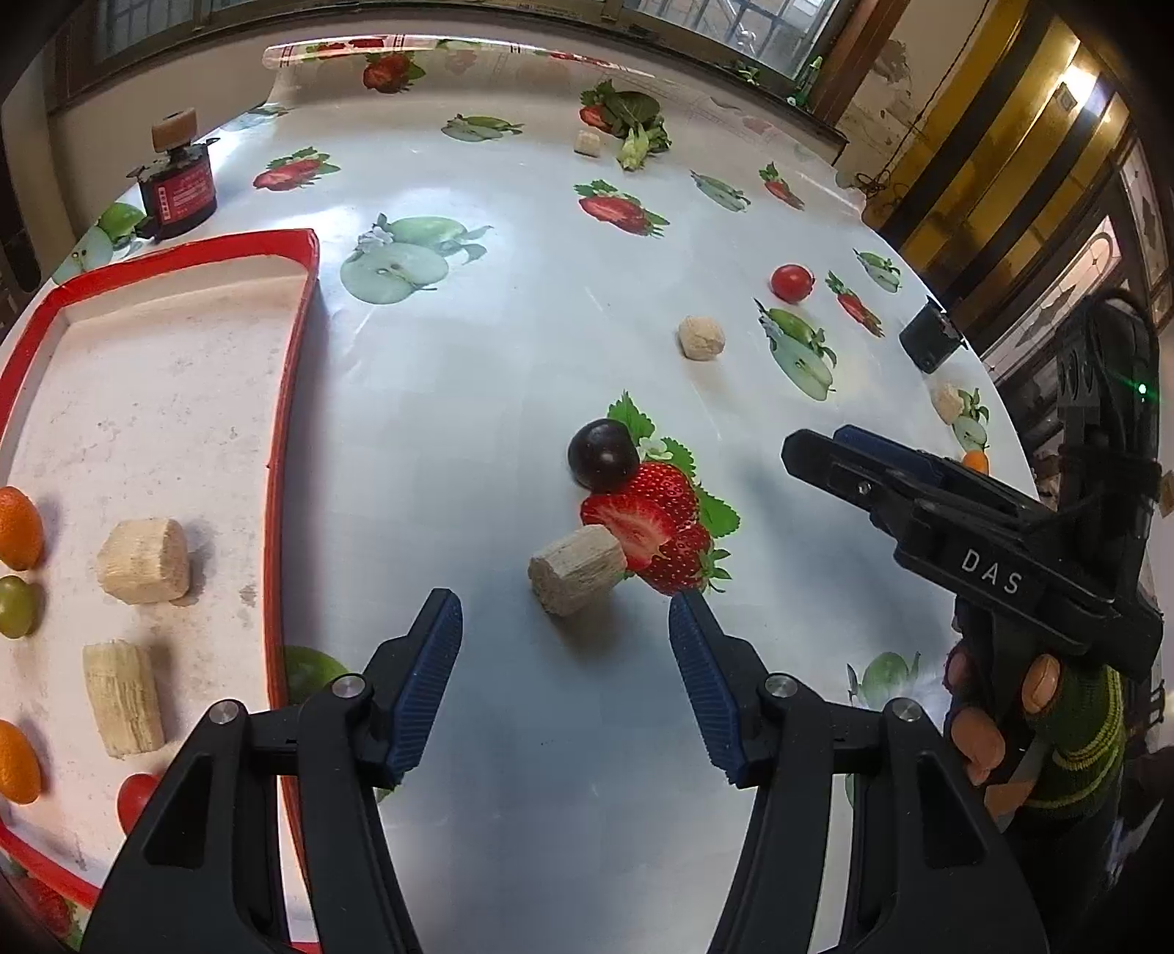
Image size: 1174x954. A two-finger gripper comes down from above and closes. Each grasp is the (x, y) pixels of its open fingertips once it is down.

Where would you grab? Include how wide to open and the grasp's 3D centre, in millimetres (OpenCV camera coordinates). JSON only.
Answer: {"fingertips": [[539, 524], [606, 629]], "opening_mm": 45, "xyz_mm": [3, 33, 157]}

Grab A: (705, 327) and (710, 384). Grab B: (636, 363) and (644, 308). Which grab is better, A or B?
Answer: A

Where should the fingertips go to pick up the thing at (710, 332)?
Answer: [[690, 313], [703, 391]]

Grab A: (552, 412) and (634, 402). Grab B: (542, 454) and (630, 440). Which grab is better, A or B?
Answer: B

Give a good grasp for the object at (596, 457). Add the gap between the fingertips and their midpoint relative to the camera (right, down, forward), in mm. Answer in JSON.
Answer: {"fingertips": [[545, 433], [650, 501]], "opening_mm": 51, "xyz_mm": [14, -6, 182]}

